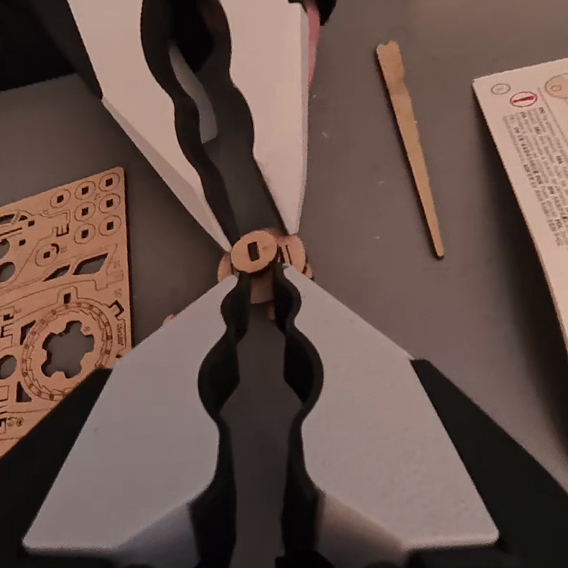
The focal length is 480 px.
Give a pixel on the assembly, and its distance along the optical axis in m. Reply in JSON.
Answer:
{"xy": [252, 253], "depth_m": 0.160}

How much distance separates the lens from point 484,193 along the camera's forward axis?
17.3cm

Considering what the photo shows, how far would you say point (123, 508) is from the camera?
6.5 cm

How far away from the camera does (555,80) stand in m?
0.184

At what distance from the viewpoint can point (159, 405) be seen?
0.274 ft

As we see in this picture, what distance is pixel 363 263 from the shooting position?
0.172 m

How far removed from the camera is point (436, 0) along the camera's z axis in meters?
0.221

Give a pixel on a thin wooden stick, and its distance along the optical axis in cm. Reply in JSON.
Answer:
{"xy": [410, 150], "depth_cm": 18.4}

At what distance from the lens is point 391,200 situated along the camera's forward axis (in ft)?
0.592

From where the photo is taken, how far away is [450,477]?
72mm
